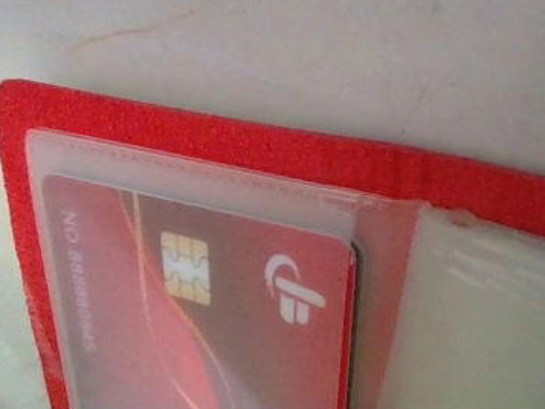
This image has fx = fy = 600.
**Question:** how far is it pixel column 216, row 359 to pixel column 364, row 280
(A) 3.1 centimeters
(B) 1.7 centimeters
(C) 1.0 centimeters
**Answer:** (A) 3.1 centimeters

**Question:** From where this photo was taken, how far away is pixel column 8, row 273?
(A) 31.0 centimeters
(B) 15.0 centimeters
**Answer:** (B) 15.0 centimeters

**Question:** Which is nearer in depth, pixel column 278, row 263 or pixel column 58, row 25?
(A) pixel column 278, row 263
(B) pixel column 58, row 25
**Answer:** (A) pixel column 278, row 263

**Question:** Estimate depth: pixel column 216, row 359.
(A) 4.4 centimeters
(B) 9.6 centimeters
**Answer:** (B) 9.6 centimeters

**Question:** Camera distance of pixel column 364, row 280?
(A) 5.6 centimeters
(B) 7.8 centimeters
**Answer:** (B) 7.8 centimeters

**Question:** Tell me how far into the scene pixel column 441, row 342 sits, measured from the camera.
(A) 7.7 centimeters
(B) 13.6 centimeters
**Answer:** (A) 7.7 centimeters

